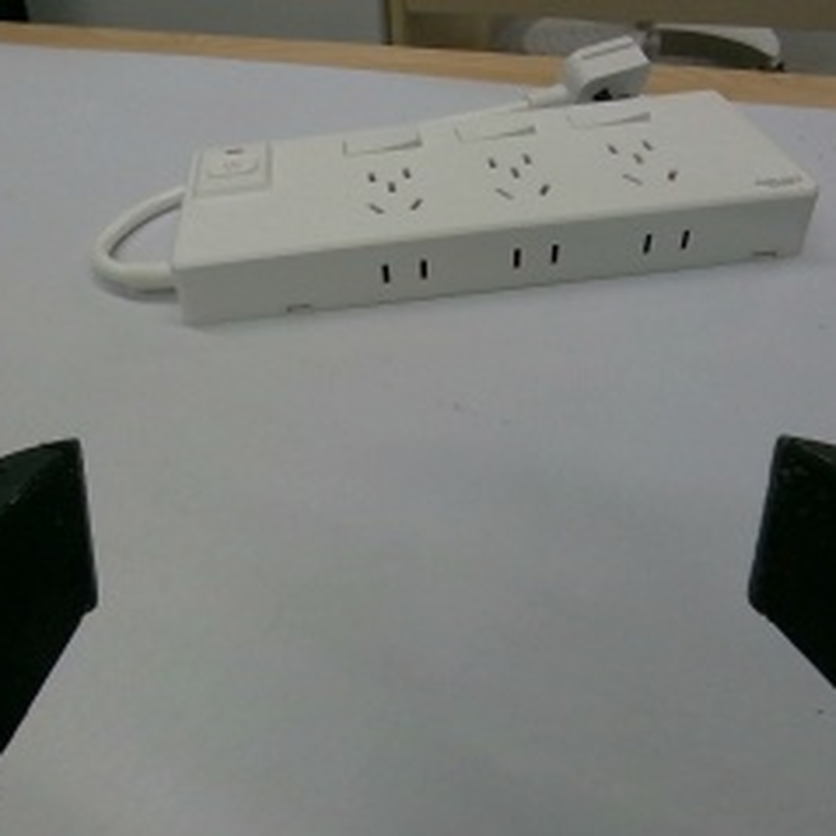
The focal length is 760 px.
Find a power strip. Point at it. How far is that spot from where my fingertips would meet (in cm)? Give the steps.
Where the fingertips would meet: pixel (415, 463), depth: about 11.2 cm
Power strip: pixel (641, 183), depth: about 25.6 cm
Forward = object depth - fingertip depth = 25.6 - 11.2 = 14.4 cm
Right of the fingertips: about 8.8 cm
Down from the fingertips: about -8.6 cm
Distance = sqrt(forward^2 + right^2 + down^2) = sqrt(14.4^2 + 8.8^2 + (-8.6)^2) = 18.9 cm
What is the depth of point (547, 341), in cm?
23.9
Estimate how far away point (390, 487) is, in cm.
20.1
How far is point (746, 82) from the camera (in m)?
0.415
